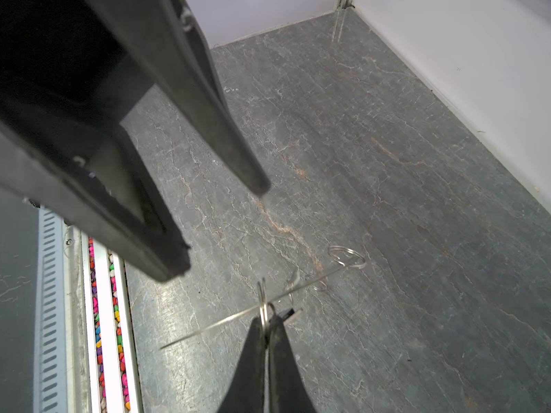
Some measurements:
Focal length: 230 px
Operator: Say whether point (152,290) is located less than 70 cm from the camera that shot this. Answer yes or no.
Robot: Yes.
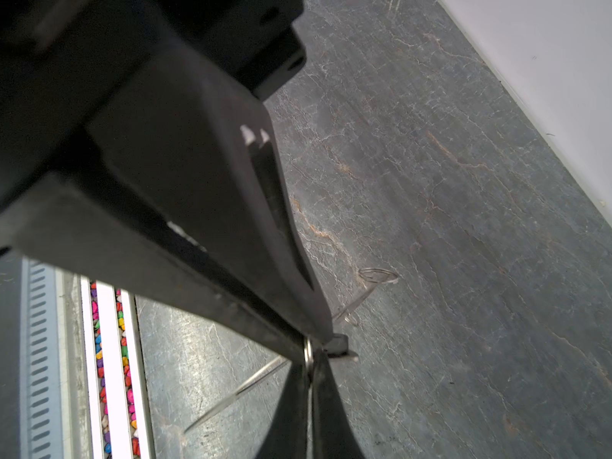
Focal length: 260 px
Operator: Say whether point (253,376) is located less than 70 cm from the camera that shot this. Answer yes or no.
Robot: Yes.
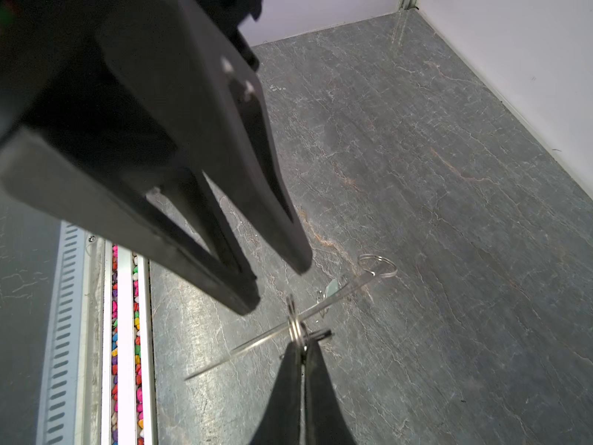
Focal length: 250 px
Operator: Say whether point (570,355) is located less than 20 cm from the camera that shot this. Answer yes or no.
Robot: No.
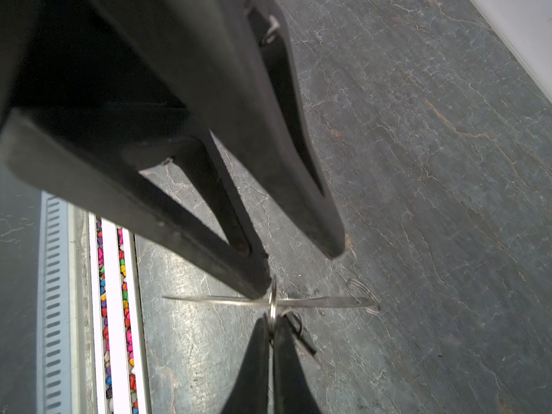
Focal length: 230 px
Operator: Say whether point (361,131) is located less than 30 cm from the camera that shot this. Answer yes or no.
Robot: No.
